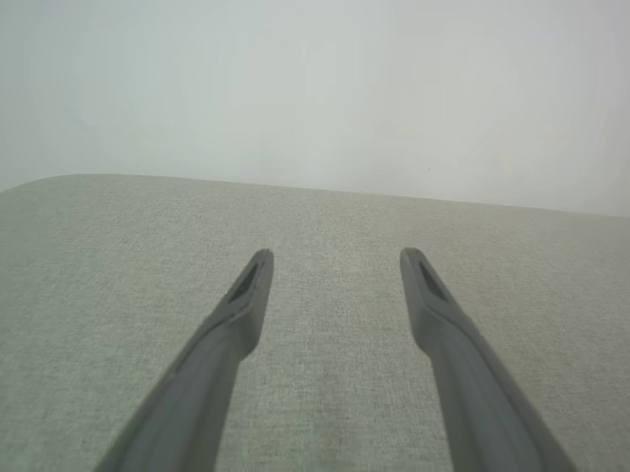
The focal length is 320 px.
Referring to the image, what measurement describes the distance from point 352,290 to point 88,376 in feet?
0.557

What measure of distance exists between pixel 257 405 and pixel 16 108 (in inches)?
24.88

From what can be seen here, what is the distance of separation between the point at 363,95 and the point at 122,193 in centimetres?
38.5

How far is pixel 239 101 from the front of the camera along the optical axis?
1.720 ft

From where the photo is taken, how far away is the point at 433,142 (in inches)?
22.24

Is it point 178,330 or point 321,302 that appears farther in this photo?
point 321,302

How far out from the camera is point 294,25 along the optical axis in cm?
47.7

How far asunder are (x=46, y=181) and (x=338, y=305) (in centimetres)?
40.4

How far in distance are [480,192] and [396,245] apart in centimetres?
41.5

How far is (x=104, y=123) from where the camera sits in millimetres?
531

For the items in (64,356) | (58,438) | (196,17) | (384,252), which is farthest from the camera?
(196,17)

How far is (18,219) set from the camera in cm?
30.1

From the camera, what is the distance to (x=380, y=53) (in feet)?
1.629

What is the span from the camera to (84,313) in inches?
8.11

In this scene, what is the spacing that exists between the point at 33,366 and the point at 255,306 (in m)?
0.174

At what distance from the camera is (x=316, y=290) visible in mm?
236

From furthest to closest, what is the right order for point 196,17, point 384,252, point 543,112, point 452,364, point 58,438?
point 543,112
point 196,17
point 384,252
point 58,438
point 452,364

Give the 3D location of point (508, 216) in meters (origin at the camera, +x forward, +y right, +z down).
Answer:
(0.398, 0.253, -0.026)

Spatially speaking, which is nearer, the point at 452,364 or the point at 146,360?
the point at 452,364

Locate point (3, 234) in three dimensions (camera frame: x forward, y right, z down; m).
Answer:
(0.279, -0.272, -0.002)

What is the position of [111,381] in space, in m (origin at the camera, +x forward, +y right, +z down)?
(0.170, -0.110, 0.079)

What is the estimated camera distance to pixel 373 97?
1.728 feet
